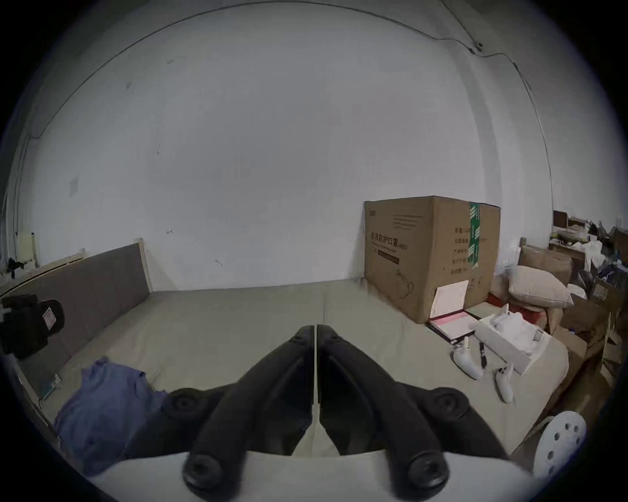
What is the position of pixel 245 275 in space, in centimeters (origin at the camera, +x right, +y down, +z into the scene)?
(-41.8, 14.4, 107.9)

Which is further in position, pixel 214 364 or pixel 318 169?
pixel 318 169

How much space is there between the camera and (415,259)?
666 mm

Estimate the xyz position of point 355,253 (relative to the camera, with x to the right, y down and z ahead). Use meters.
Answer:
(0.261, 0.011, 1.161)

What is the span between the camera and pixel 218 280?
1.059 meters

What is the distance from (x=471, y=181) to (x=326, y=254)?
1498mm

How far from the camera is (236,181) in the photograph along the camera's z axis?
96.1cm

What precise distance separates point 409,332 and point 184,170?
142.3 cm

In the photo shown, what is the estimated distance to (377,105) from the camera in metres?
0.965

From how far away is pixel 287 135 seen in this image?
94.6 centimetres

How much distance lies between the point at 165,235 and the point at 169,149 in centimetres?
55.9

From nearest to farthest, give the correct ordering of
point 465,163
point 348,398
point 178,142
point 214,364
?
point 348,398
point 214,364
point 178,142
point 465,163

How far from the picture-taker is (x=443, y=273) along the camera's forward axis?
23.27 inches

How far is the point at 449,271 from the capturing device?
59.3cm

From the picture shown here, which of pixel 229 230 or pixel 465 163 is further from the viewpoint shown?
pixel 465 163

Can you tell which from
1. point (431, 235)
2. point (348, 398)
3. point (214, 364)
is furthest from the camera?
point (431, 235)

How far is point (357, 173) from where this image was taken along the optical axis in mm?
1056

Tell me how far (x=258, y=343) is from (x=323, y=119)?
47.67 inches

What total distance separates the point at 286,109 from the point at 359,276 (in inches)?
45.84

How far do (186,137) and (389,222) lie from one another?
1298mm

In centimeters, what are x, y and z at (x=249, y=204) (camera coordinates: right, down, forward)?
(-36.8, -26.9, 100.1)

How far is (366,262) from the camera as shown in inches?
45.72
